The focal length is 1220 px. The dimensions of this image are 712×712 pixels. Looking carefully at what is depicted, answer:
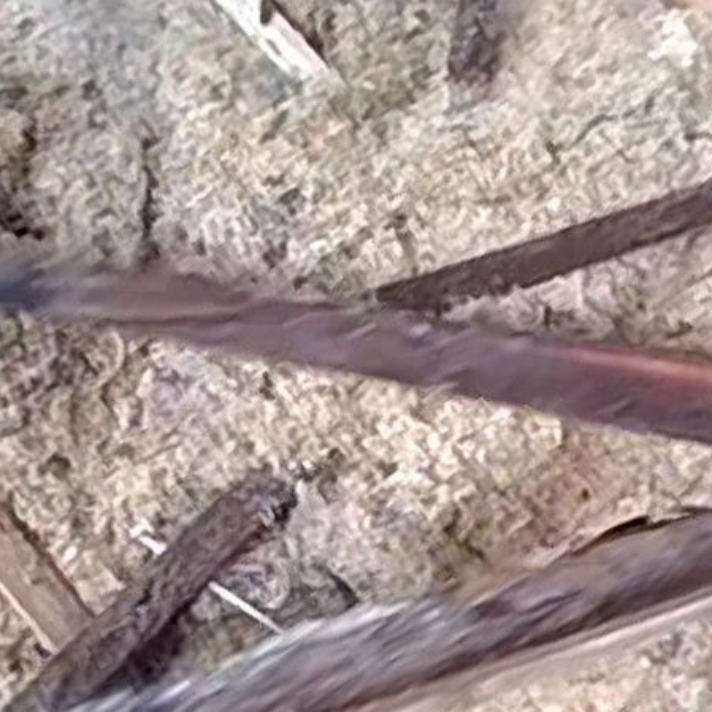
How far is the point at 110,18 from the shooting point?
0.549 m

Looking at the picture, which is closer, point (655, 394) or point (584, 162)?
point (655, 394)

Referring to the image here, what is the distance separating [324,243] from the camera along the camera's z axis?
0.463m

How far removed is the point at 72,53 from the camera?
21.27 inches

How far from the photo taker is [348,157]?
0.492 m

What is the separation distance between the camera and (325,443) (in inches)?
17.25

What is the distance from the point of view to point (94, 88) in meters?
0.528

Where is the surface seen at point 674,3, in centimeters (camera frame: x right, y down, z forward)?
(14.1, -15.6, 54.1)

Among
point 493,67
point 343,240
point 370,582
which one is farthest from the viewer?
point 493,67

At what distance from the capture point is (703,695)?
1.258 ft

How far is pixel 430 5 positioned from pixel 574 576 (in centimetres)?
36.2

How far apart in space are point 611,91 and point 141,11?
0.211 meters

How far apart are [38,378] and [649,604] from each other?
26.3 centimetres

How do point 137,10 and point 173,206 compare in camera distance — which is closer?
point 173,206

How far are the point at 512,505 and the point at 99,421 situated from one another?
0.154m

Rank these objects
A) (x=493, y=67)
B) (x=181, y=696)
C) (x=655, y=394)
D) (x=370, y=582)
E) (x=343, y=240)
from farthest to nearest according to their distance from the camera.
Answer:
(x=493, y=67) > (x=343, y=240) > (x=370, y=582) > (x=655, y=394) > (x=181, y=696)

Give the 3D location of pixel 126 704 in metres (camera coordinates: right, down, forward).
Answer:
(-0.042, 0.064, 0.226)

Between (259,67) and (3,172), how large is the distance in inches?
4.46

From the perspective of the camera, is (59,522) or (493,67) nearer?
(59,522)

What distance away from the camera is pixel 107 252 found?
0.485 metres

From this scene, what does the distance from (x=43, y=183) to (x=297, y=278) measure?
0.409 ft

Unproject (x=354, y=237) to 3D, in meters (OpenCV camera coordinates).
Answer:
(-0.001, -0.046, 0.469)

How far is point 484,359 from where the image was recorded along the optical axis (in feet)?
1.081
